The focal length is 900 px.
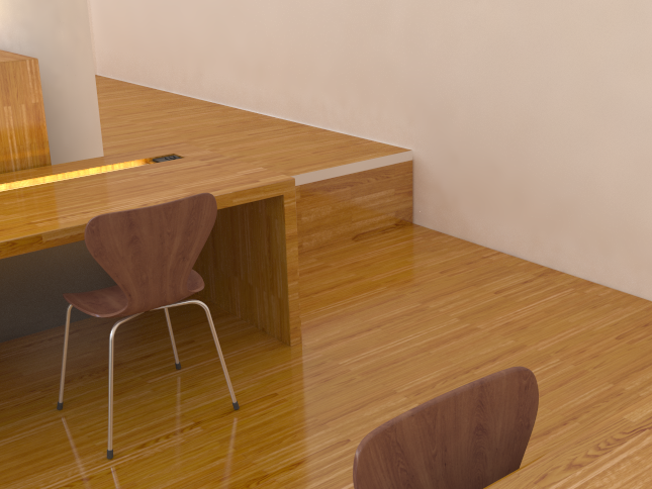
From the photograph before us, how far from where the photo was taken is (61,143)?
374 cm

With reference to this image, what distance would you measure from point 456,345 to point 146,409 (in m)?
1.08

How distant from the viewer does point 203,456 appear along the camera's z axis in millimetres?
2519

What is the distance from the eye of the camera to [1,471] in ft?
8.17

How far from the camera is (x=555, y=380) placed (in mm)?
2859

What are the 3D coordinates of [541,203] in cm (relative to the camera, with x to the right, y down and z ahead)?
(92, -17, 378)

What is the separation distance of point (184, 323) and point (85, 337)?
356mm

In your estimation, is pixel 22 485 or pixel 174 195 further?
pixel 174 195

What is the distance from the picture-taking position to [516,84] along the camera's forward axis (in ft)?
12.3

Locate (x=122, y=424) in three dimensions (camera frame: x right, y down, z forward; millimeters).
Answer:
(-601, 534, 2699)

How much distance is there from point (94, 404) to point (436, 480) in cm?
170

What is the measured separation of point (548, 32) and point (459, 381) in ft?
5.02

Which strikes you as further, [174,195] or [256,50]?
[256,50]

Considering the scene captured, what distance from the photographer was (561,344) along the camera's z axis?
3.11m

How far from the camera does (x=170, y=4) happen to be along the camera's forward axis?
5959 millimetres

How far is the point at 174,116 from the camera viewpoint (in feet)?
17.5

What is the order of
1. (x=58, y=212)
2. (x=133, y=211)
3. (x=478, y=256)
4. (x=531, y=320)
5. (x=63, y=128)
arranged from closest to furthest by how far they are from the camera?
(x=133, y=211), (x=58, y=212), (x=531, y=320), (x=63, y=128), (x=478, y=256)

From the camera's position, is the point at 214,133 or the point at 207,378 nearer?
the point at 207,378

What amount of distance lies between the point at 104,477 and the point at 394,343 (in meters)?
1.14

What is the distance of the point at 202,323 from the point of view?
133 inches

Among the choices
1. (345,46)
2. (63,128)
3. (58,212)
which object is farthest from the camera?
(345,46)

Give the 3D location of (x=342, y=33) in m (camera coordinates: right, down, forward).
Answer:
(0.08, -1.09, 4.60)

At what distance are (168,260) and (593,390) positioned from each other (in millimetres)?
1370
